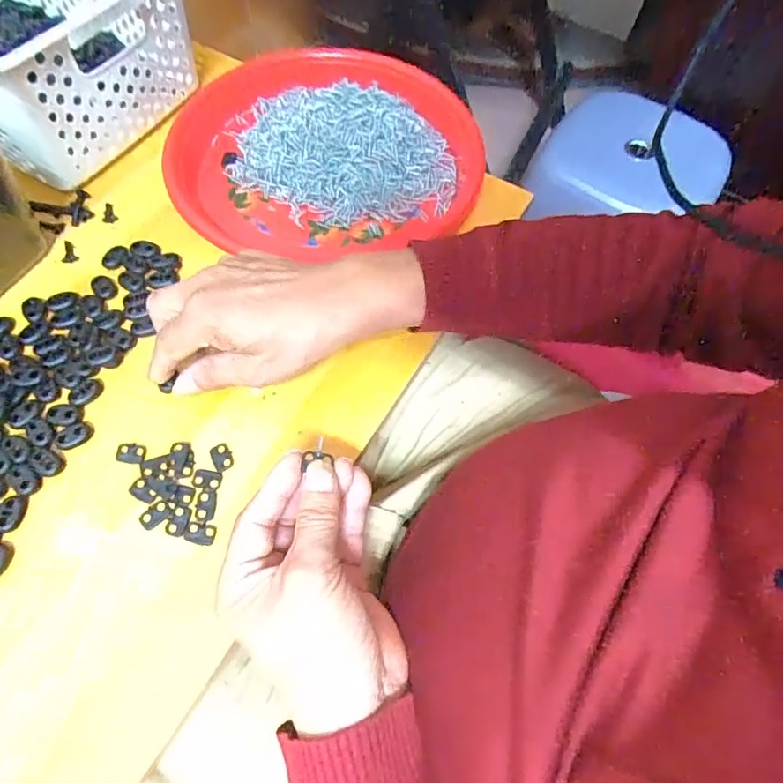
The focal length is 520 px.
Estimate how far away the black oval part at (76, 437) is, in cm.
33.8
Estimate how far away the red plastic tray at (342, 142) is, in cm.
44.4
